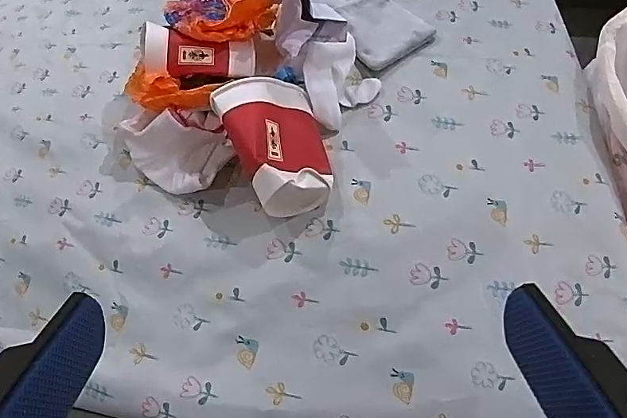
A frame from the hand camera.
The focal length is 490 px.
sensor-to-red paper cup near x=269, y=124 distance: 33.3 centimetres
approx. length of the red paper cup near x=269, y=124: 10.2 centimetres
